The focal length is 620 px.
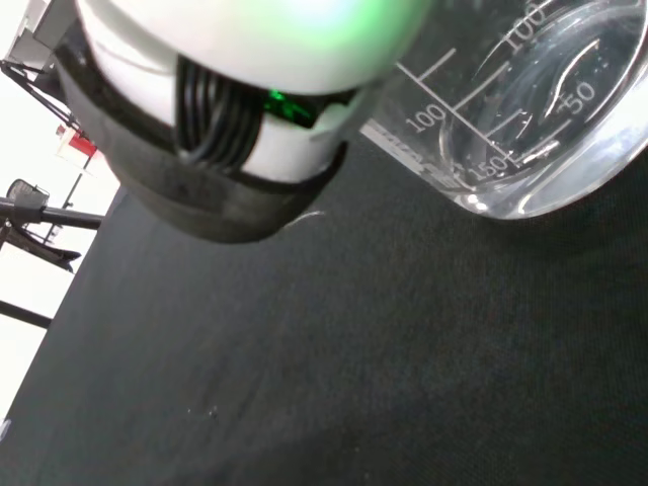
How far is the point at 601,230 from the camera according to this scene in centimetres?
11.9

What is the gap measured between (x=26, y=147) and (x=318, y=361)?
214.93 inches

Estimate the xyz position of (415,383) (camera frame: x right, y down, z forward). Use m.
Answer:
(0.020, 0.032, 0.140)

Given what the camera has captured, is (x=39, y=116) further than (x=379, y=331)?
Yes

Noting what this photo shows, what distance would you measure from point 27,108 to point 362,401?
5.578 m

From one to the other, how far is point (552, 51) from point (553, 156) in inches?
0.81

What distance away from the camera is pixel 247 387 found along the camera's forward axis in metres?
0.206

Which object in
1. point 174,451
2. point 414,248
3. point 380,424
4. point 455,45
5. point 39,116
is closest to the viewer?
point 455,45

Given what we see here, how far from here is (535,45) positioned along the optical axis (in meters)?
0.110

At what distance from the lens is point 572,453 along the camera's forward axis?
0.101 m

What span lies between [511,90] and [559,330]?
1.78 inches

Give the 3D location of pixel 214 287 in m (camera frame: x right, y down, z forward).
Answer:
(-0.052, 0.020, 0.285)

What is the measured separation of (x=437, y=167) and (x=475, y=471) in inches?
2.38

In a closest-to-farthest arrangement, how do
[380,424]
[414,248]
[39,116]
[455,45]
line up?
[455,45]
[380,424]
[414,248]
[39,116]

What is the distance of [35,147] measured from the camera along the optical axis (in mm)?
5058

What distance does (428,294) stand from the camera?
15.3 cm

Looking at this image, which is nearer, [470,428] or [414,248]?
[470,428]

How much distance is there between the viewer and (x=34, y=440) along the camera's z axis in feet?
1.378

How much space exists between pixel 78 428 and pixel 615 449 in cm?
32.1

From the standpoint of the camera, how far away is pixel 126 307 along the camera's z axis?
16.00 inches

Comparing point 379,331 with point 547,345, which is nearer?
point 547,345

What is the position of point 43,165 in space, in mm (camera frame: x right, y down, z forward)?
(-2310, -641, 5084)

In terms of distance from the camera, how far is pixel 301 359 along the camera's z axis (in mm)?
187
